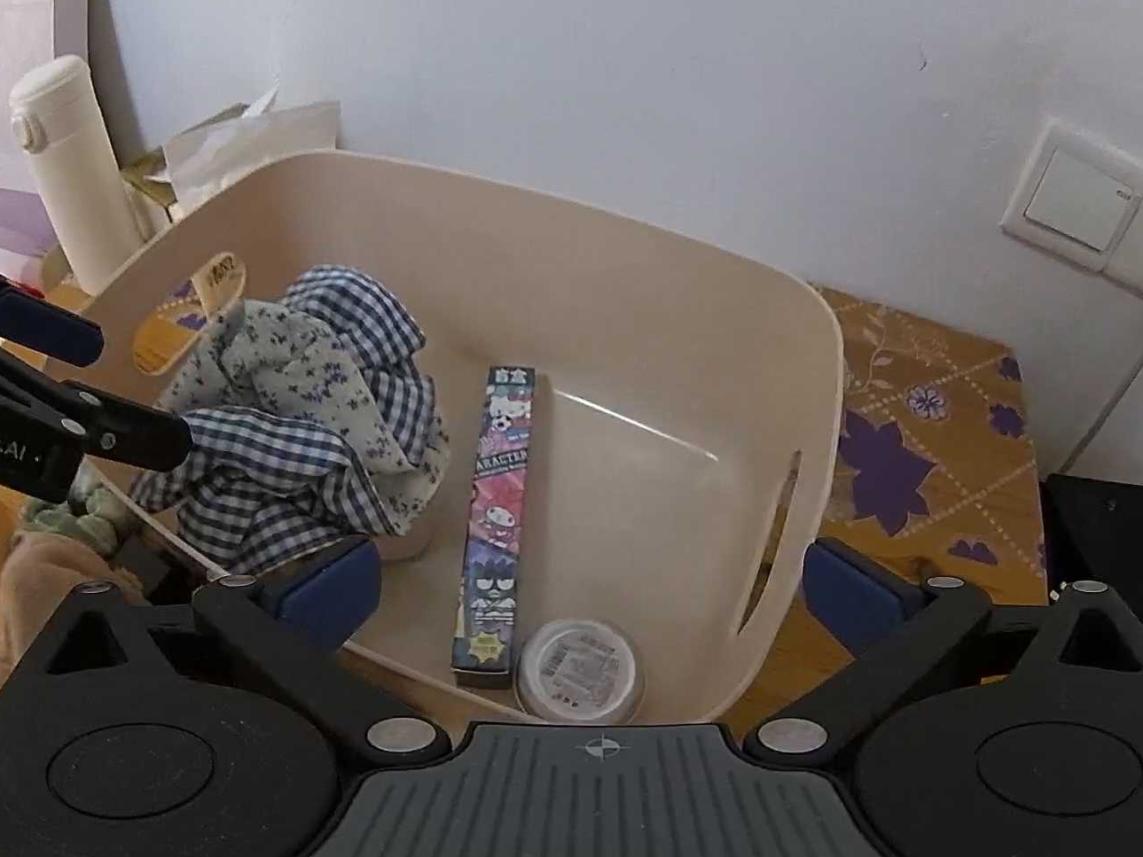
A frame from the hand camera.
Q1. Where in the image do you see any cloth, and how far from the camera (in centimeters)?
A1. <314, 415>, 22.2 cm

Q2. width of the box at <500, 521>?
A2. about 2.4 cm

